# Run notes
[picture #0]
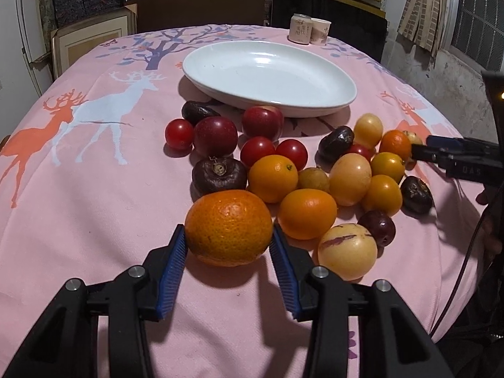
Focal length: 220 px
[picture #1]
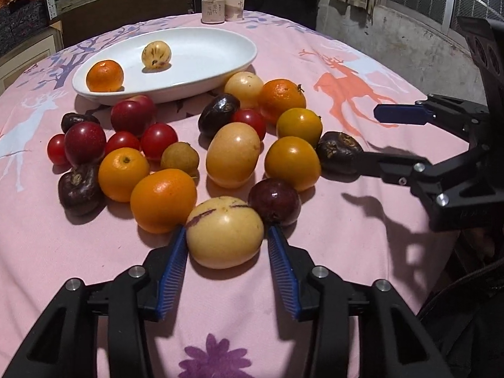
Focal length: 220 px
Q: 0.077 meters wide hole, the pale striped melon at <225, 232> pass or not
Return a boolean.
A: True
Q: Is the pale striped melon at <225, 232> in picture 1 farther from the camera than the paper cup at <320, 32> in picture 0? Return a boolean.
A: False
